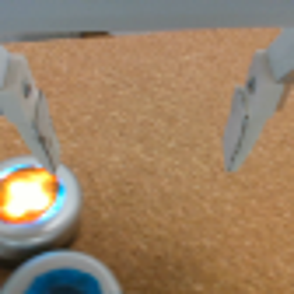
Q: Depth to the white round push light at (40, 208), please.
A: 222 mm
